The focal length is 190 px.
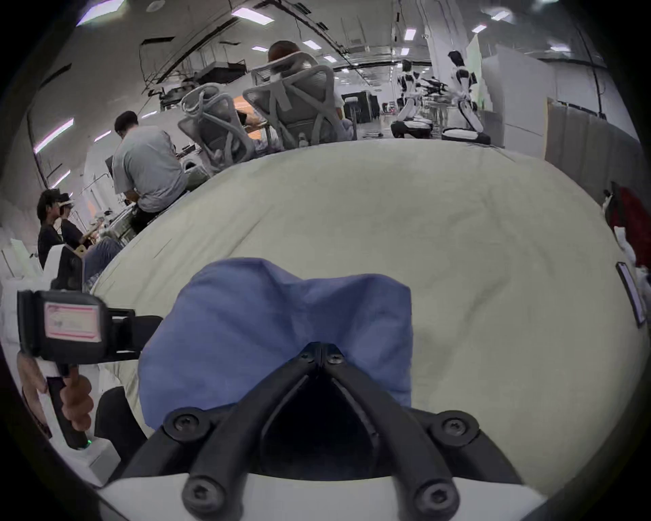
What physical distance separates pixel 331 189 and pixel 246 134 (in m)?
1.25

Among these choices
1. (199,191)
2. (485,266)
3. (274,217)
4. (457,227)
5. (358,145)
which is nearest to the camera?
(485,266)

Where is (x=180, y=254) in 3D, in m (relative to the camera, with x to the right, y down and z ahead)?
(-0.311, -0.013, 0.338)

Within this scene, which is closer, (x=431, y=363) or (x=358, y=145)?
(x=431, y=363)

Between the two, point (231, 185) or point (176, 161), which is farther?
point (176, 161)

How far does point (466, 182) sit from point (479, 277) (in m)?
0.29

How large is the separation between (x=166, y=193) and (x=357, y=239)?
1345mm

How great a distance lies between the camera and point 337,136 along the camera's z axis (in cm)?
102.6

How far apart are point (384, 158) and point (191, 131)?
1418 millimetres

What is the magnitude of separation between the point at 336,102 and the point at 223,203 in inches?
33.95

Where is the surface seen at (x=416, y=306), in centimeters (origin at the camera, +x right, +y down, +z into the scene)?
(8.5, 4.2, 16.3)

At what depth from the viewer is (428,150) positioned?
55.1cm

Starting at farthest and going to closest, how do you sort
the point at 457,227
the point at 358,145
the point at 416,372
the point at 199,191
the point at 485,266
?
the point at 199,191
the point at 358,145
the point at 457,227
the point at 485,266
the point at 416,372

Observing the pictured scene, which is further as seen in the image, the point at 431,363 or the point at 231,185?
the point at 231,185

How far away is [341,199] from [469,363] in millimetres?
318

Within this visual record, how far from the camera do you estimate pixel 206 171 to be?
68.18 inches

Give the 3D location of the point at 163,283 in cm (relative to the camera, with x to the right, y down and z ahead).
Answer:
(-30.0, 4.1, 27.4)

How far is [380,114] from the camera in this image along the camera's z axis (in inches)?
210.41

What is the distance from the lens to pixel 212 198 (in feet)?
1.94

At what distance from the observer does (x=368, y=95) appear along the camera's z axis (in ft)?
16.30

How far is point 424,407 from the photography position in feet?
0.33

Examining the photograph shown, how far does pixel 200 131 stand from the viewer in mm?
1013

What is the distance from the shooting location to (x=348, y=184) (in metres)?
0.40
